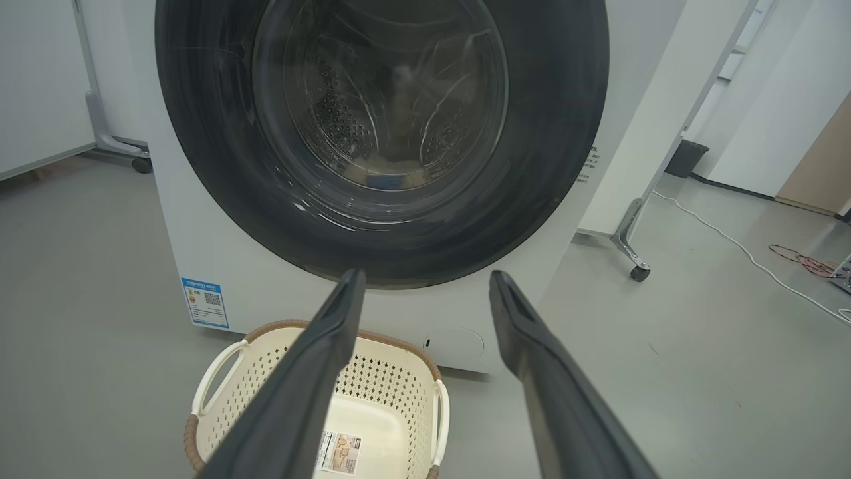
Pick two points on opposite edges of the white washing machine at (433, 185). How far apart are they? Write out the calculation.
Actual span: about 57.6 cm
Endpoints: (157, 185), (595, 185)
Span in pixels = 595 - 157 = 438 px
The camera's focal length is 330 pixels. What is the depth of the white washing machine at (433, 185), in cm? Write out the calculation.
Depth = focal length * actual span / span in pixels = 330 * 57.6 / 438 = 43.4 cm
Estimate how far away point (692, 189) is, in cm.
245.5
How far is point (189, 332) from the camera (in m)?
0.588
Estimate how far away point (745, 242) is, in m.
1.663
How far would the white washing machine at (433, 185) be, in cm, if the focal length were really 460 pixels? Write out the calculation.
Depth = focal length * actual span / span in pixels = 460 * 57.6 / 438 = 60.5 cm
